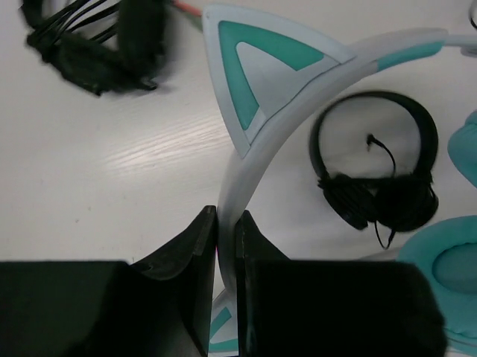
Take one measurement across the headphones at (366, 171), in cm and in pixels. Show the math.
Actual size ≈ 15.9 cm
Opposite edges: (325, 198), (435, 127)
Apparent size = √((435 - 325)² + (198 - 127)²) = 131 px
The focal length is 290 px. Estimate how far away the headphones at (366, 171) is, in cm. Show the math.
Depth = focal length × actual size / apparent size = 290 × 15.9 / 131 = 35.2 cm
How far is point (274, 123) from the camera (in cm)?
10.9
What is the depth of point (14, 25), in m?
0.356
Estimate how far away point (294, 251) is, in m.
0.395
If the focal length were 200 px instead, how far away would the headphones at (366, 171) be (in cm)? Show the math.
Depth = focal length × actual size / apparent size = 200 × 15.9 / 131 = 24.3 cm
